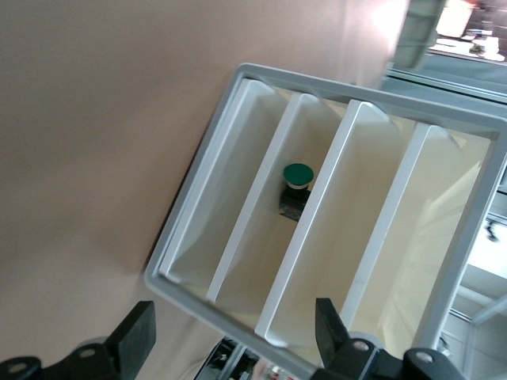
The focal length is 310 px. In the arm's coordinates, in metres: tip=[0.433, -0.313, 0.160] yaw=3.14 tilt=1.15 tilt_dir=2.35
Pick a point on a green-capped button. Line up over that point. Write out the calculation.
Green-capped button: at (299, 176)
Going straight down, the gripper lands at: (50, 195)
Offset right in the picture: about 0.209 m
Offset up in the picture: about -0.095 m (measured parallel to the ground, though from here the point appears above the landing spot)
Picture right, in the arm's axes = (cos(yaw), sin(yaw)) = (cos(3.14), sin(3.14)) = (-1.000, 0.002)
Picture up, in the arm's axes = (-sin(yaw), cos(yaw)) = (-0.002, -1.000)
Move = offset right * picture right + offset up * picture up = 0.209 * (-1.000, 0.002) + (-0.095) * (-0.002, -1.000) = (-0.209, 0.095) m
New position = tip + move = (0.433, -0.313) + (-0.209, 0.095) = (0.224, -0.218) m
Length of the move = sqrt((-0.209)^2 + 0.095^2) = 0.230 m
Lined up to begin with (within 0.02 m)? 0.230 >= 0.02, so no
